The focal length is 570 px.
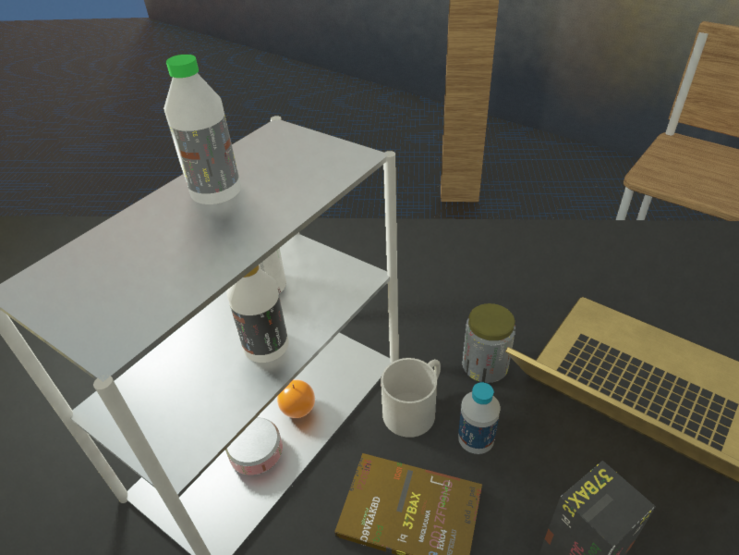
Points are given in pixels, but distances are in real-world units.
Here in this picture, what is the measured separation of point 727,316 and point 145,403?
1.03 metres

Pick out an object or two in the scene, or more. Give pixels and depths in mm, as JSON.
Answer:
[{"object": "mug", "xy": [409, 388], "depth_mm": 962}, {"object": "jar", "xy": [488, 342], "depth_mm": 913}, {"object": "laptop", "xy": [645, 382], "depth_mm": 954}, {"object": "bottle", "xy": [478, 419], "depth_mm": 827}]

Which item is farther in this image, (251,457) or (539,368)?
(251,457)

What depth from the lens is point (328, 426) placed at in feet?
3.03

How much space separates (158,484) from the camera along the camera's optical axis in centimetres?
58.3

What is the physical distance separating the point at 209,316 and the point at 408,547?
0.42m

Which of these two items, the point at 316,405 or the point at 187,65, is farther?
the point at 316,405

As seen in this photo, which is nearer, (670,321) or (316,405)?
(316,405)

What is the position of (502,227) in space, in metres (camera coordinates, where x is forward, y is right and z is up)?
(1.307, 0.307, 0.116)

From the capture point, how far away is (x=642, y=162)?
6.421 feet

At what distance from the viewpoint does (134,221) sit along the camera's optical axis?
0.65m

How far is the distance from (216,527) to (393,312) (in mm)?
412

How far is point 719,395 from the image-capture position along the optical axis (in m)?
0.93

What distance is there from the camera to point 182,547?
31.23 inches

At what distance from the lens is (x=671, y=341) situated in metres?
1.02

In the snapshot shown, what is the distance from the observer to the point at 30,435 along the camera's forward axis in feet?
3.11

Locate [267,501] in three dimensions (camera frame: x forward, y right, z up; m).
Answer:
(0.834, -0.150, -0.329)

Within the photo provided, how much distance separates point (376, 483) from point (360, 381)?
19.5 cm
